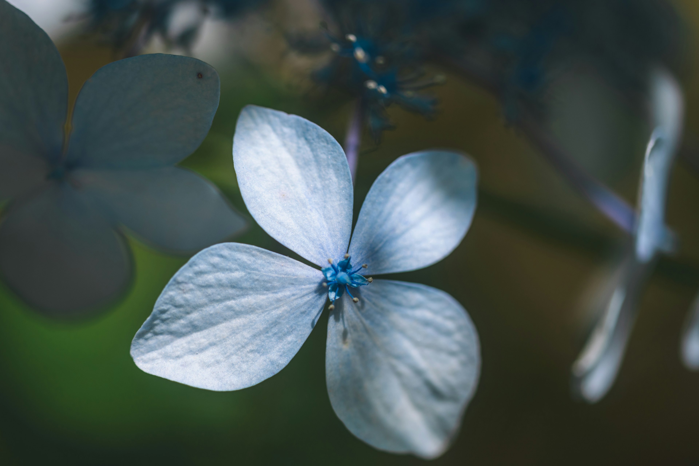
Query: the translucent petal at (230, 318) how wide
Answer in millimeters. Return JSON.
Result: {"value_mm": 12}
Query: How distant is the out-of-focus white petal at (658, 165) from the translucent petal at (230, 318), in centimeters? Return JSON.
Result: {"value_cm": 5}
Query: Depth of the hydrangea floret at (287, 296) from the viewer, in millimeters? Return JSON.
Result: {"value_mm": 57}
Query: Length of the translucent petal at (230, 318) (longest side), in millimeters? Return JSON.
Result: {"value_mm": 18}
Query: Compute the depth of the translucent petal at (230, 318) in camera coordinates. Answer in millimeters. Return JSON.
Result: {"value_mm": 56}
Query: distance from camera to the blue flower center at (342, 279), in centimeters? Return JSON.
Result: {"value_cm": 6}
